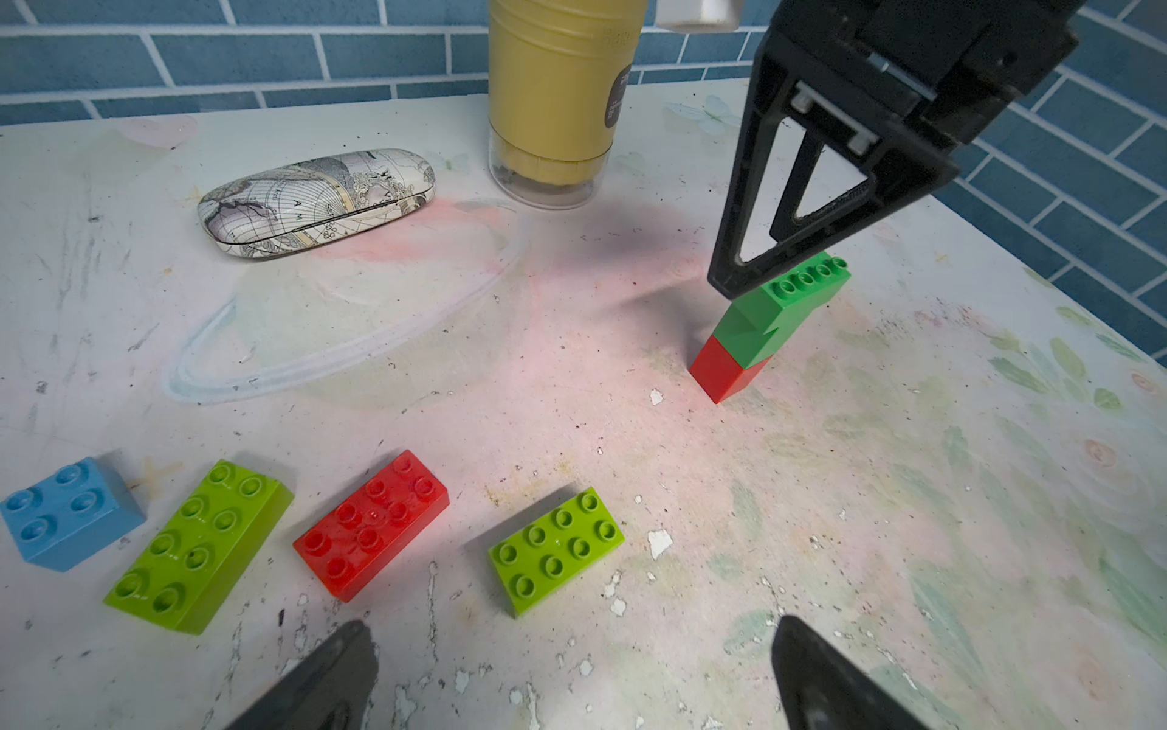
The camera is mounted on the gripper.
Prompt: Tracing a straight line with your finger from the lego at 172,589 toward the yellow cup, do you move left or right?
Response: right

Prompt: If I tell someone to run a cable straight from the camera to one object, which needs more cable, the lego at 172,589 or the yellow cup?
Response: the yellow cup

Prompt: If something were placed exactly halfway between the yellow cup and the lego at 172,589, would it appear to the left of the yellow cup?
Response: yes

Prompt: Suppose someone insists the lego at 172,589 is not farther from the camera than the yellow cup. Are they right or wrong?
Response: right

